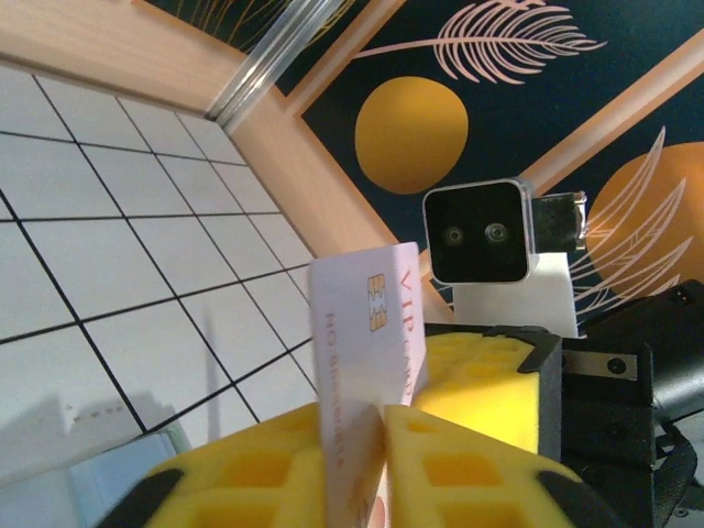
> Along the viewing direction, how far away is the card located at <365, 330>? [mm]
84
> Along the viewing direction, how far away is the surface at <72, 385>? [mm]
298
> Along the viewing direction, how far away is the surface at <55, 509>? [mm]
246
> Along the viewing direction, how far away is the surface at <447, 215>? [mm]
187
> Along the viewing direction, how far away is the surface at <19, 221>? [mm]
346
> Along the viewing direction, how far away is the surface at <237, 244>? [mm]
555
